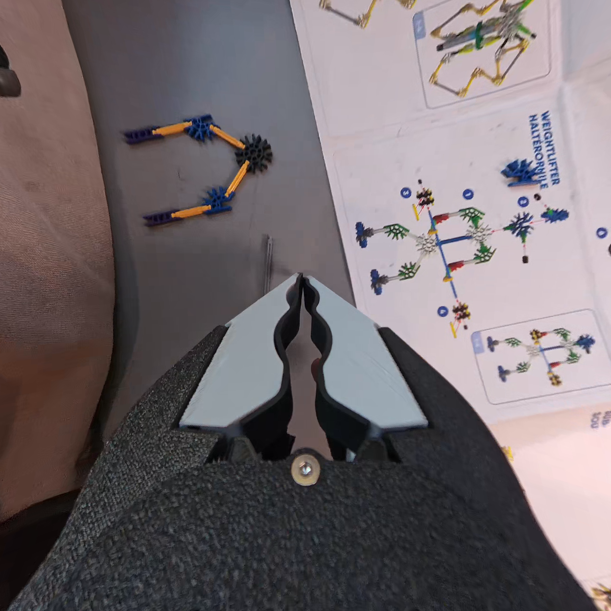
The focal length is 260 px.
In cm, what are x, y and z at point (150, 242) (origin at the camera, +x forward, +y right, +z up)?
(16.3, -9.9, 4.0)

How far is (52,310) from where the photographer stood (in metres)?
0.125

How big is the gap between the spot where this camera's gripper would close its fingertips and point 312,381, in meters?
0.063

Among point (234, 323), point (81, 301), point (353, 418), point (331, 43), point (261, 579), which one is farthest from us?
point (331, 43)

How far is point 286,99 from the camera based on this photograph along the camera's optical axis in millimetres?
160

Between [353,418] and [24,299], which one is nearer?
[353,418]

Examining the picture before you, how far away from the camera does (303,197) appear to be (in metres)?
0.161

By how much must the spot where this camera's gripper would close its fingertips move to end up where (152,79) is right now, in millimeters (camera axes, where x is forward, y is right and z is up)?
(9, -96, 128)

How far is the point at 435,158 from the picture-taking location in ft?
0.517

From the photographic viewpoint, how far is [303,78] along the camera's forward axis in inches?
6.26

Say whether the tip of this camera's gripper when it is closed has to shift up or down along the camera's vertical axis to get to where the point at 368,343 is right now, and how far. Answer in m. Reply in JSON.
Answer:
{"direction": "down", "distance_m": 0.028}

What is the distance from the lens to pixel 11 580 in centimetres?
18.0

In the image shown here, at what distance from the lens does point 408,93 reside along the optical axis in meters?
0.157

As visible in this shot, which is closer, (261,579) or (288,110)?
(261,579)

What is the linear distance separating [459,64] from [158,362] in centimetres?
26.3

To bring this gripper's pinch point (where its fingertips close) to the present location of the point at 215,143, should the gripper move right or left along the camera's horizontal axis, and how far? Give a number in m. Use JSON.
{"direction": "left", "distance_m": 0.057}

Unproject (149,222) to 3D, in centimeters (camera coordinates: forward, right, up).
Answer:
(16.3, -9.9, 5.3)

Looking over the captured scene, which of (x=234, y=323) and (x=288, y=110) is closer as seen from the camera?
(x=234, y=323)

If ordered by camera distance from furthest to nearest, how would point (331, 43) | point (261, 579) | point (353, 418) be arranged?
point (331, 43)
point (353, 418)
point (261, 579)

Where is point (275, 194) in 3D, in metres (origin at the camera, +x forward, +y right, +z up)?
(0.161, -0.019, 0.070)

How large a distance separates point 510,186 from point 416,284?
0.268ft

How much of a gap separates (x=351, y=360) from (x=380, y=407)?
1.8cm

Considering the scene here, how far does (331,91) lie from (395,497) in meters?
0.202

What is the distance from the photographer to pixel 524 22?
0.506ft

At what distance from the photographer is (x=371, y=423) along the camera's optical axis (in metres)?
0.064

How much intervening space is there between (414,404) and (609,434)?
18.7 centimetres

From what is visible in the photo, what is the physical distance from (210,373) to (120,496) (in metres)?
0.033
